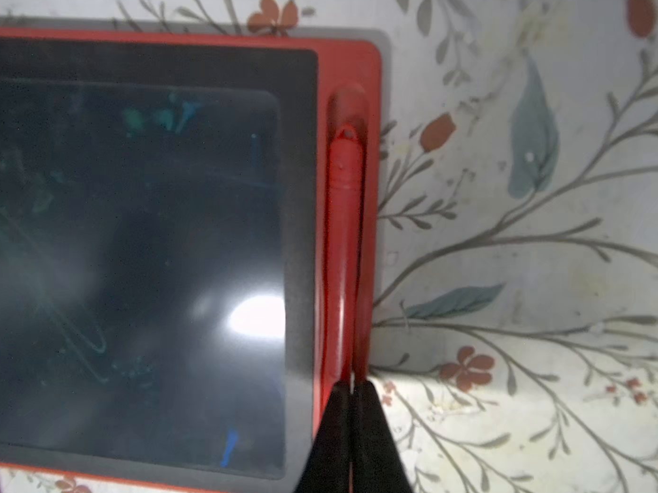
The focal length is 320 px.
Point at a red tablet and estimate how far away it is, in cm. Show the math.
Position in the image: (114, 245)
Edges: (134, 481), (150, 33)
Apparent span = √((150 - 134)² + (481 - 33)²) = 448 px
Real span ≈ 14.4 cm
Distance from the camera = focal length × real span / apparent span = 320 × 14.4 / 448 = 10.3 cm
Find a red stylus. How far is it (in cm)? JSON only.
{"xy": [345, 195], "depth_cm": 8.3}
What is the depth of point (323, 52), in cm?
7.7
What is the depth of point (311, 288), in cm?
9.3
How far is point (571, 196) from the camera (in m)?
0.083
